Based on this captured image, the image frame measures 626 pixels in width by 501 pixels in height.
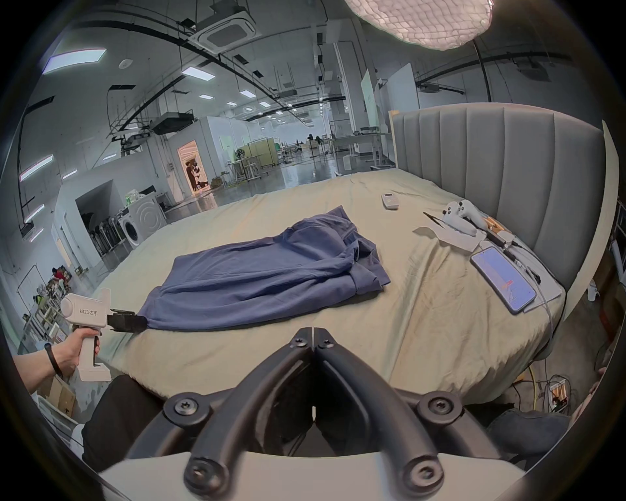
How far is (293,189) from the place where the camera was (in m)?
1.048

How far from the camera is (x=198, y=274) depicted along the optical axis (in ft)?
1.530

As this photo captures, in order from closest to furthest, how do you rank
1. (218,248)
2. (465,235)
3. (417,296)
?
(417,296), (465,235), (218,248)

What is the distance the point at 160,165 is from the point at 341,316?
8.417 meters

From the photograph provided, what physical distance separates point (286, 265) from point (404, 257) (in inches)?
10.38

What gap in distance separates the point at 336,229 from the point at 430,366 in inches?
14.11

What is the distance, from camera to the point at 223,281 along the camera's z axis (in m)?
0.391

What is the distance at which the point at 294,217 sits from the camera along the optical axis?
65.6 cm

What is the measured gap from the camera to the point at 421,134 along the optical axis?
64.0 cm

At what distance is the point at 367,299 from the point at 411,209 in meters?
0.387

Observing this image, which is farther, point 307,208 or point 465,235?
point 307,208

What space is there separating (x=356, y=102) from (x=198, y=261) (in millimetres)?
6059

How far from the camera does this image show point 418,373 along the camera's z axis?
6.85 inches

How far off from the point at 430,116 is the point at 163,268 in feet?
4.011

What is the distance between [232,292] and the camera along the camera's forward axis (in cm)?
37.7

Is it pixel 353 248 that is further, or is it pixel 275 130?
pixel 275 130

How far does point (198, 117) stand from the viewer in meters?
5.045

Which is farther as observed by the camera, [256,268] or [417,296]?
[256,268]

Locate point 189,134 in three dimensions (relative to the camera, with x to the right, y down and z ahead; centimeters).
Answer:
(-479.6, -450.7, 516.6)

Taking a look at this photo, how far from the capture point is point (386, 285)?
0.311 metres

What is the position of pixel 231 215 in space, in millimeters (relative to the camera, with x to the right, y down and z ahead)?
(-423, -184, 887)

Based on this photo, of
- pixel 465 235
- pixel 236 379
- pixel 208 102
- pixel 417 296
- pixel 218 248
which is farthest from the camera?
pixel 208 102

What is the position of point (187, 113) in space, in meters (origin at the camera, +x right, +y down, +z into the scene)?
(-4.832, -5.285, 4.703)
